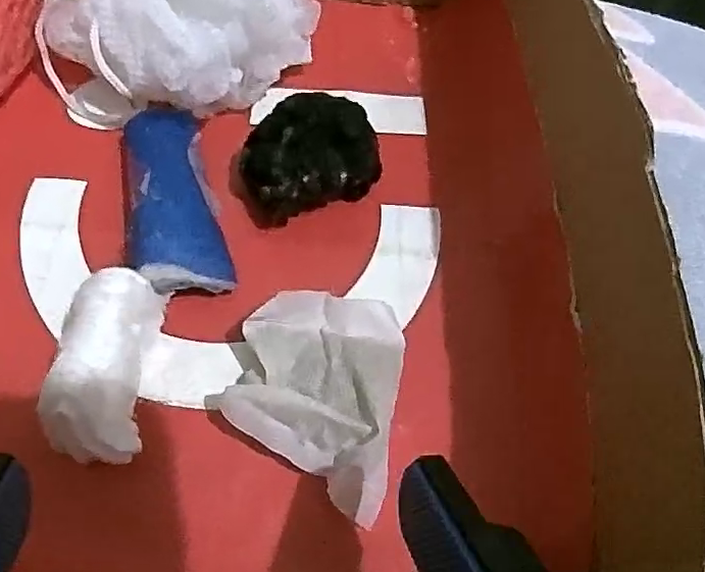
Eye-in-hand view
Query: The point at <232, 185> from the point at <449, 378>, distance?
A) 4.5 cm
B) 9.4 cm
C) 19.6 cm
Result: B)
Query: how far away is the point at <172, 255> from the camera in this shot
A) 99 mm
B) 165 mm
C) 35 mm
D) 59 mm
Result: B)
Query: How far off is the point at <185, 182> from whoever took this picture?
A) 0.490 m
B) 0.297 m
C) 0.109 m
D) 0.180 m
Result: D)
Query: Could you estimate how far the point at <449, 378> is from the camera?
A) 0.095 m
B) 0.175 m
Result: B)
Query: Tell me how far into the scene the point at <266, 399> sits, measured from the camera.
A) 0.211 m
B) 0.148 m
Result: B)
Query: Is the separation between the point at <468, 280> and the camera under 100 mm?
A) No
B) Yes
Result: A)
